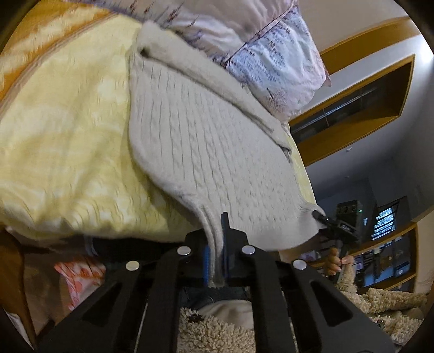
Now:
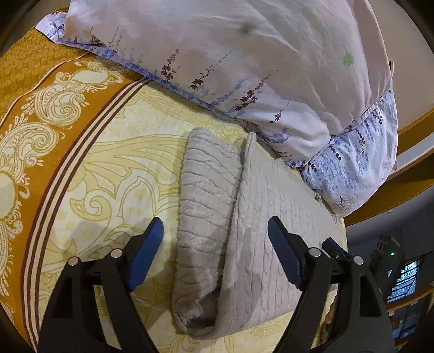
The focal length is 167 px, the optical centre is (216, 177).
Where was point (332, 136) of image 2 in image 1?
[245, 42]
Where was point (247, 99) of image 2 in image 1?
[173, 15]
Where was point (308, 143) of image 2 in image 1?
[219, 39]
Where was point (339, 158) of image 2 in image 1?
[253, 54]
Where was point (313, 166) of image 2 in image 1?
[233, 61]
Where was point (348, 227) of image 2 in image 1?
[308, 166]
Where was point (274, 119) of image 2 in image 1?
[190, 24]
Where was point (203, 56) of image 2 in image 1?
out of view
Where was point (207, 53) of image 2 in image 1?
out of view
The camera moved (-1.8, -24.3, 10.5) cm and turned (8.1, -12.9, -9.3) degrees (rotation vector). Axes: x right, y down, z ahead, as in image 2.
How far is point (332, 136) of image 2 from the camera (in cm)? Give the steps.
Same point in image 1: (245, 42)
Lens distortion: too large to triangulate
Depth by eye ≈ 30.5 cm
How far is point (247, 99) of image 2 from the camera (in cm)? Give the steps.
Same point in image 1: (173, 15)
Lens distortion: too large to triangulate
Depth by eye ≈ 18.5 cm
